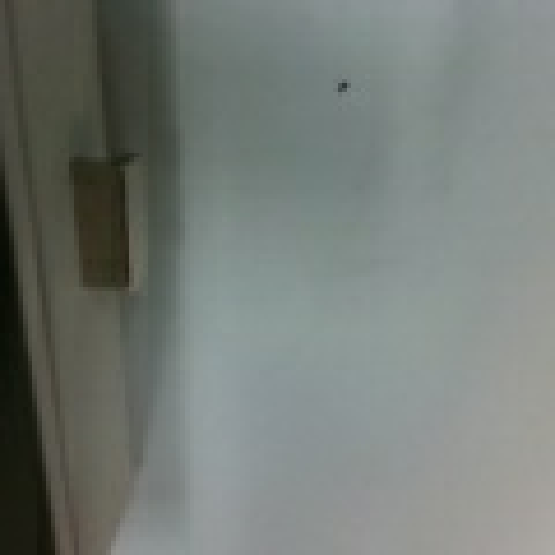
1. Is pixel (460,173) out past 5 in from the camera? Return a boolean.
true
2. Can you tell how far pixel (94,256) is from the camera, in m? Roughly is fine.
I'd estimate 0.19 m.
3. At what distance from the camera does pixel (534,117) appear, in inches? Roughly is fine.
I'd say 8 in.
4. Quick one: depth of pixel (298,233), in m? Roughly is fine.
Estimated at 0.23 m.
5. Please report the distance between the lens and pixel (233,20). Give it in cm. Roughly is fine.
20 cm or so.
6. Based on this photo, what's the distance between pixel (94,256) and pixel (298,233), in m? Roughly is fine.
My estimate is 0.07 m.
